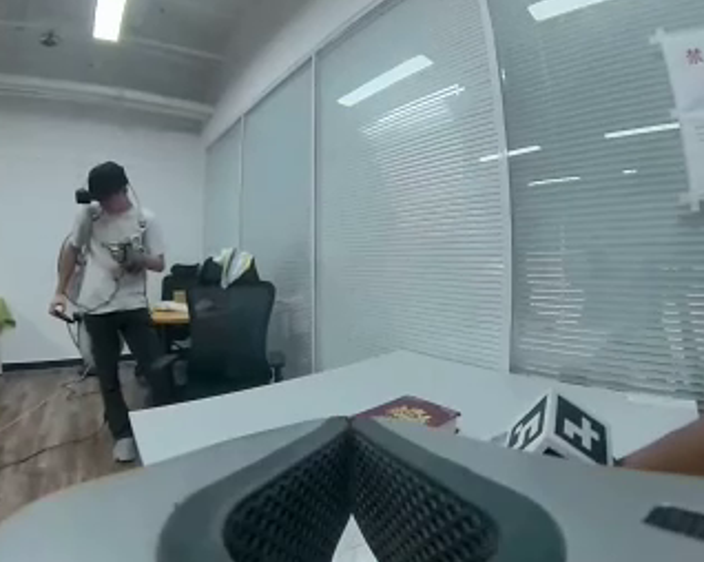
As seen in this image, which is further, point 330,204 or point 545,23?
point 330,204

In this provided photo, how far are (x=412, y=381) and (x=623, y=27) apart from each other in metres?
1.228

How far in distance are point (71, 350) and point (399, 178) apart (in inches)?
147.82

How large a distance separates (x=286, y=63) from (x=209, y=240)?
2126 millimetres

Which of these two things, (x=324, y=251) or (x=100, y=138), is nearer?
(x=324, y=251)

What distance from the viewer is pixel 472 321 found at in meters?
1.143

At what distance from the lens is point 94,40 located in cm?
241.5

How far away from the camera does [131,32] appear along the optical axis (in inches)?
99.40

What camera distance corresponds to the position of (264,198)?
2.378 meters

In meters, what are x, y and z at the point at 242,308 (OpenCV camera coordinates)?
(-0.606, 0.158, 1.806)

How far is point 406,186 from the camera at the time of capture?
134.4cm

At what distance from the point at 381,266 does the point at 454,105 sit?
2.430ft

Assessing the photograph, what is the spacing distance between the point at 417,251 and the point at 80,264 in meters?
1.778

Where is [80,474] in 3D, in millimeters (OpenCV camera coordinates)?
(-1344, 1002, 1295)

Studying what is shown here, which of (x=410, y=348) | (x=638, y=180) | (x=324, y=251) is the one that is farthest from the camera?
(x=324, y=251)

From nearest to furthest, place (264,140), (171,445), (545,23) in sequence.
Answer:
1. (171,445)
2. (545,23)
3. (264,140)

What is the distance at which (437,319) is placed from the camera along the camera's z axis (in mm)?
1263

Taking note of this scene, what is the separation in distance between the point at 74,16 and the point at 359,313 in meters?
3.882

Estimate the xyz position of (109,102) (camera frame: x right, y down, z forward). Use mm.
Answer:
(-2568, -1831, 2766)

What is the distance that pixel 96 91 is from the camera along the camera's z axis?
8.391ft

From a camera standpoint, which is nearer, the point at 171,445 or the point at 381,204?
the point at 171,445

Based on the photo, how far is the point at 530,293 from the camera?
97.3cm

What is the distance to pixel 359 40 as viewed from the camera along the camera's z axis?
1503mm
